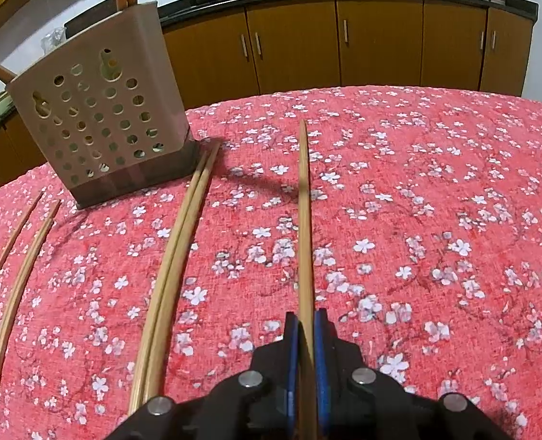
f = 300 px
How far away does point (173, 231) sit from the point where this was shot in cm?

18.1 centimeters

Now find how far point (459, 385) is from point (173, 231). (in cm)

17.8 centimeters

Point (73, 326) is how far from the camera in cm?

14.7 centimeters

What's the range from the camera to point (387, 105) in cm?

27.7 centimeters

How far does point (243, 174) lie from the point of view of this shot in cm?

21.9 centimeters

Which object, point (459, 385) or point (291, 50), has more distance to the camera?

Point (291, 50)

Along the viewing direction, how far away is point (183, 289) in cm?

15.2 centimeters

